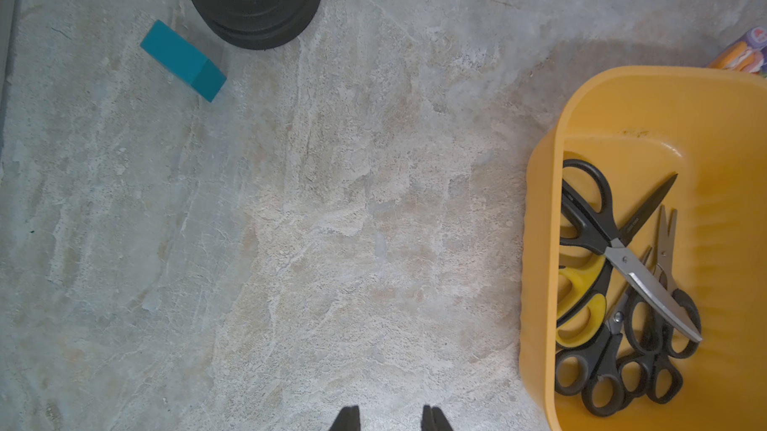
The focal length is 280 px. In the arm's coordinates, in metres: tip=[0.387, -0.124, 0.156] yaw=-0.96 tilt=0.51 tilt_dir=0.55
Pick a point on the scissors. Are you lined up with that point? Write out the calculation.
Scissors: at (598, 232)
Spot straight below the gripper: (389, 324)
Offset right in the picture ~ 0.167 m
Offset up in the picture ~ 0.070 m
Picture right, in the arm's axes = (cos(yaw), sin(yaw)) = (cos(-0.96), sin(-0.96)) = (0.574, -0.819)
Picture up, in the arm's axes = (-sin(yaw), cos(yaw)) = (0.819, 0.574)
Move = offset right * picture right + offset up * picture up = 0.167 * (0.574, -0.819) + 0.070 * (0.819, 0.574) = (0.153, -0.097) m
Target = tip + move = (0.387, -0.124) + (0.153, -0.097) = (0.540, -0.221) m
Length of the move = sqrt(0.153**2 + (-0.097)**2) = 0.181 m
Lined up (within 0.02 m)? 0.181 >= 0.02, so no
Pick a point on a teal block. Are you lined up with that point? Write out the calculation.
Teal block: at (164, 43)
Spot straight below the gripper: (389, 324)
Offset right in the picture ~ -0.170 m
Offset up in the picture ~ 0.205 m
Picture right, in the arm's axes = (cos(yaw), sin(yaw)) = (cos(-0.96), sin(-0.96)) = (0.574, -0.819)
Picture up, in the arm's axes = (-sin(yaw), cos(yaw)) = (0.819, 0.574)
Move = offset right * picture right + offset up * picture up = -0.170 * (0.574, -0.819) + 0.205 * (0.819, 0.574) = (0.070, 0.257) m
Target = tip + move = (0.387, -0.124) + (0.070, 0.257) = (0.457, 0.133) m
Length of the move = sqrt(0.070**2 + 0.257**2) = 0.266 m
Lined up (within 0.02 m)? 0.266 >= 0.02, so no
